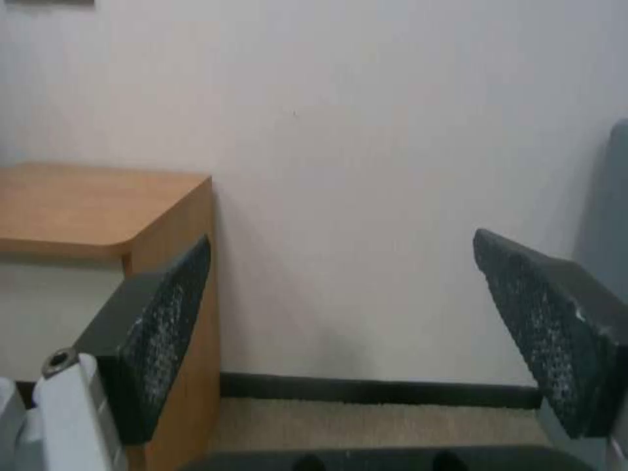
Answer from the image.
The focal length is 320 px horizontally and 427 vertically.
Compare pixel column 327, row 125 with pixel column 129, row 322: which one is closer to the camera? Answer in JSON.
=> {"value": "pixel column 129, row 322"}
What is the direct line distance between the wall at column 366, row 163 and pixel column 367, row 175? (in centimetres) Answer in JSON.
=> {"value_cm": 2.1}
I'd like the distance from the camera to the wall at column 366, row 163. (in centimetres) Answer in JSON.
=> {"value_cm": 69.5}
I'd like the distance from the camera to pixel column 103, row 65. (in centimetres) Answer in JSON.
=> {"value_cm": 63.6}
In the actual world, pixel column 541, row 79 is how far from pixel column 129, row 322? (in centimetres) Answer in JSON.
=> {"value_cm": 80.8}
